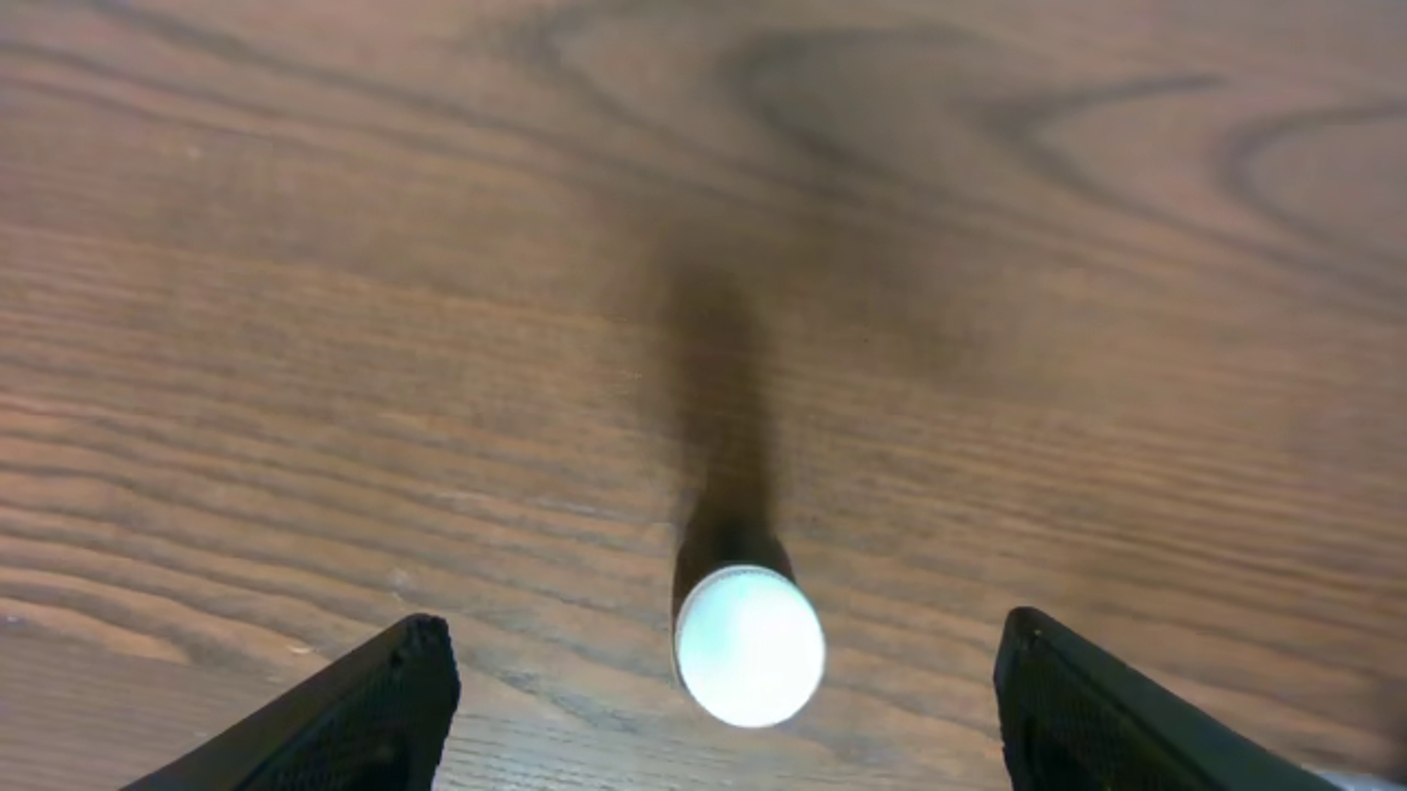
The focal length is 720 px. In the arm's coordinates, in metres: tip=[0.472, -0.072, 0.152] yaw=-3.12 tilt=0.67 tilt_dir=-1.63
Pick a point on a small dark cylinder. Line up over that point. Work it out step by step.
Small dark cylinder: at (748, 644)
Where the gripper would land: (689, 615)
Offset right in the image ≈ 0.012 m
Offset up in the image ≈ -0.005 m
Image right, in the arm's axes = (cos(yaw), sin(yaw)) = (cos(-3.12), sin(-3.12)) = (-1.000, -0.022)
Image up, in the arm's axes = (-sin(yaw), cos(yaw)) = (0.022, -1.000)
Move = offset right × image right + offset up × image up = 0.012 × (-1.000, -0.022) + (-0.005) × (0.022, -1.000) = (-0.012, 0.005) m
Goal = tip + move = (0.472, -0.072) + (-0.012, 0.005) = (0.460, -0.067) m
Length of the move = √((-0.012)² + 0.005²) = 0.013 m
Lined up before the move (within 0.02 m)? 0.013 < 0.02, so yes
